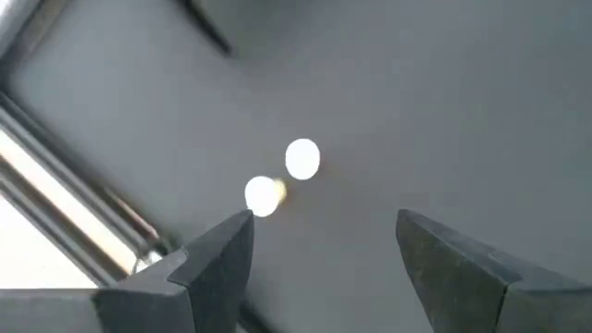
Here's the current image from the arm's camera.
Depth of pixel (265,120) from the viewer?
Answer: Approx. 12.2 in.
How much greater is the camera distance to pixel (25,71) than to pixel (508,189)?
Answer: Approx. 2.2 in.
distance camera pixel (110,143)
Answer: Approx. 13.0 in.
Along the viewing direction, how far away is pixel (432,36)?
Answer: Approx. 11.4 in.
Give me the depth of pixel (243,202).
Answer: Approx. 12.3 in.
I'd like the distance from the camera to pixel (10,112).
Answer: Approx. 12.9 in.
